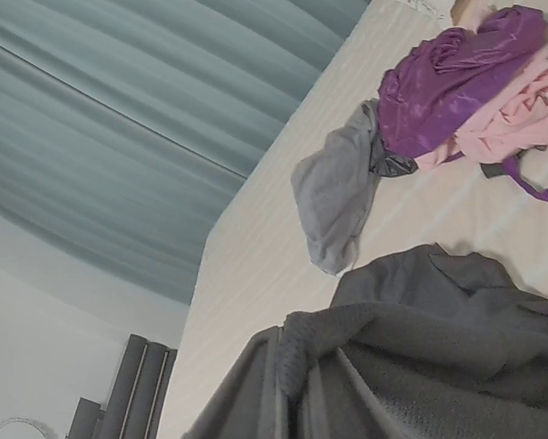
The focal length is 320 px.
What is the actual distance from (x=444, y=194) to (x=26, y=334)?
3.23 meters

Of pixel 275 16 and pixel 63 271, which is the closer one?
pixel 275 16

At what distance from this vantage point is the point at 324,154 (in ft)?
1.81

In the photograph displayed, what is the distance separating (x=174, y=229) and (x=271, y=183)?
1.37 m

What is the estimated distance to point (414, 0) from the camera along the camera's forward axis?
2.015ft

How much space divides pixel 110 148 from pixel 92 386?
6.676ft

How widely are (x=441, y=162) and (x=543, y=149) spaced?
0.514 feet

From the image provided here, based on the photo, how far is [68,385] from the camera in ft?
7.58

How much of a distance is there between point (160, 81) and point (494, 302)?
172.6 cm

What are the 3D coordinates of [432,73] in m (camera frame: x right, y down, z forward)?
(0.212, -0.188, 0.365)

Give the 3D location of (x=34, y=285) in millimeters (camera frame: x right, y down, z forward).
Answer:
(-1984, 609, 2308)

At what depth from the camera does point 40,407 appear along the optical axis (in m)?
2.09

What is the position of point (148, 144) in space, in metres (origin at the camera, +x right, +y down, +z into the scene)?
(-0.762, -0.436, 1.816)

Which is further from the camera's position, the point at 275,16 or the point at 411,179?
the point at 275,16

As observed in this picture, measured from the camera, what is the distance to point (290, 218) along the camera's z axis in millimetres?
855

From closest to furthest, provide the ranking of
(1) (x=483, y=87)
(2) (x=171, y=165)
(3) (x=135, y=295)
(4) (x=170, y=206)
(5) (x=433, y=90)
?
(1) (x=483, y=87) → (5) (x=433, y=90) → (2) (x=171, y=165) → (4) (x=170, y=206) → (3) (x=135, y=295)

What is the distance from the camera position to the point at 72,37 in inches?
53.86

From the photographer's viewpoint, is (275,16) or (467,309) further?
(275,16)

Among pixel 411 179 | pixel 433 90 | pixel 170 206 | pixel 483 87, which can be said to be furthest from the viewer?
pixel 170 206

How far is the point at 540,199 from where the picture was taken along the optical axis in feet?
0.86

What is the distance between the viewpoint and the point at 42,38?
1362 millimetres

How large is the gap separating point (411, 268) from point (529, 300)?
0.14m

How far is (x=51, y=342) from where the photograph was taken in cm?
241.2
